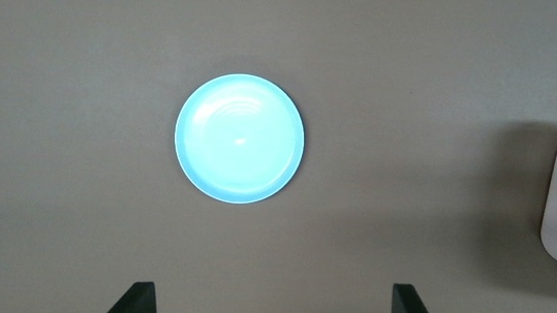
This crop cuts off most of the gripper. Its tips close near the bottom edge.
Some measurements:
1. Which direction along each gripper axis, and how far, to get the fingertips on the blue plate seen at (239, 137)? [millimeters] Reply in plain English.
77 millimeters to the left, 50 millimeters up and 427 millimeters forward to reach the blue plate.
